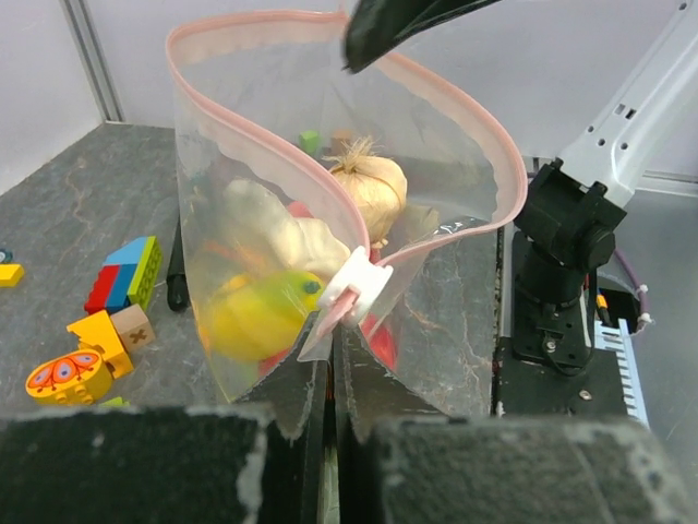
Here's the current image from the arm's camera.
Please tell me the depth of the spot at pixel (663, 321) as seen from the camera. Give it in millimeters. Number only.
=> 505
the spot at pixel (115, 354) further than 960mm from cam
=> nope
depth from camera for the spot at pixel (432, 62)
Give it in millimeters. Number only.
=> 693
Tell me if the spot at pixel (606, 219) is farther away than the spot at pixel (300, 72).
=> yep
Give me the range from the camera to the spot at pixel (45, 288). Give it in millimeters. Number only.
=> 535
